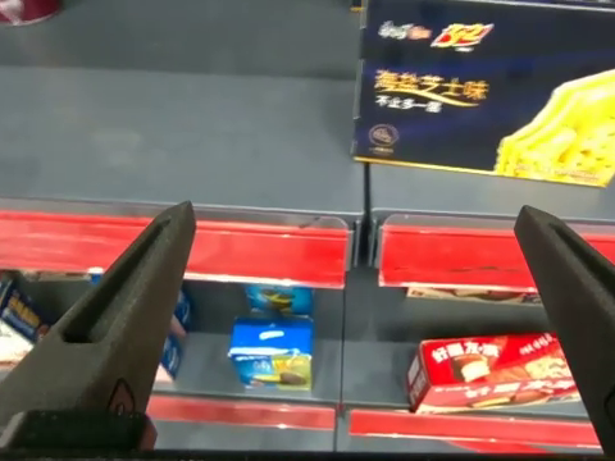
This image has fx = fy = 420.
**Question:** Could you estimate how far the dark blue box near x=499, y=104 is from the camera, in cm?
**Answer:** It's 21.5 cm away.

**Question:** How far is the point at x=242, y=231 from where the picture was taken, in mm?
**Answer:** Its depth is about 243 mm.

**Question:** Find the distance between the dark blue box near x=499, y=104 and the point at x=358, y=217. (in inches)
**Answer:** I get 3.8 in.

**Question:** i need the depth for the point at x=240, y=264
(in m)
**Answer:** Close to 0.253 m.

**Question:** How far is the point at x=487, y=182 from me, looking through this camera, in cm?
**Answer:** Maybe 24.8 cm.

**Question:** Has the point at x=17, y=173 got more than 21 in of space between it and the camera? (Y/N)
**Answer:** N

